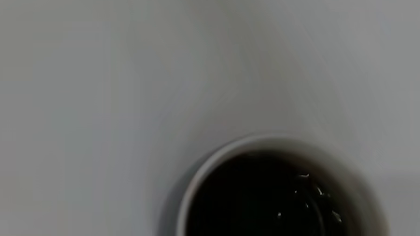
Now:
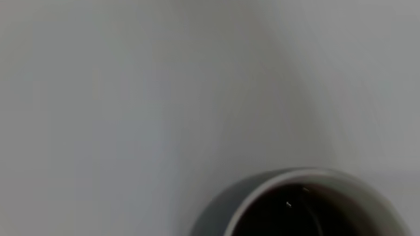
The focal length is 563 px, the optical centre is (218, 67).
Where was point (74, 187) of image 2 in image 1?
[64, 156]
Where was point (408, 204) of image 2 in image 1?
[401, 161]
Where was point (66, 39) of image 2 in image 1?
[52, 14]
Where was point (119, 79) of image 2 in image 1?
[105, 50]
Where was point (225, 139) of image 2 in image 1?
[213, 104]
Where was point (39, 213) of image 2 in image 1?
[30, 182]
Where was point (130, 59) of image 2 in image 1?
[115, 30]
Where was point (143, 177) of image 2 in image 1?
[132, 144]
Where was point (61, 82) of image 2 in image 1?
[47, 55]
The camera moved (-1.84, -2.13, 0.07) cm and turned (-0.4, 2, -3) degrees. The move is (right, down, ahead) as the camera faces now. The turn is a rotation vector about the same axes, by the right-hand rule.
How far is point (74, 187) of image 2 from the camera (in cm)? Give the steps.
Same point in image 1: (64, 156)
Lens distortion: small
With the camera's turn undone = (64, 156) rotated by (0.4, -2, 3) degrees = (38, 144)
Disparity in y = 144 - 187 = -43 px
Pixels from centre = 144 - 67 = 77 px
Depth = (focal length × move down - pixels from centre × move ahead) / disparity = (563 × (-2.13) - 77 × 0.07) / (-43) = (-1199.19 - 5.39) / (-43) = -1204.58 / (-43) = 28.0 cm
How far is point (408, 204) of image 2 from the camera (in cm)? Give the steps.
Same point in image 1: (401, 161)
Lens distortion: small
With the camera's turn undone = (401, 161) rotated by (0.4, -2, 3) degrees = (374, 165)
Disparity in y = 165 - 204 = -39 px
Pixels from centre = 165 - 67 = 98 px
Depth = (focal length × move down - pixels from centre × move ahead) / disparity = (563 × (-2.13) - 98 × 0.07) / (-39) = (-1199.19 - 6.86) / (-39) = -1206.05 / (-39) = 30.9 cm
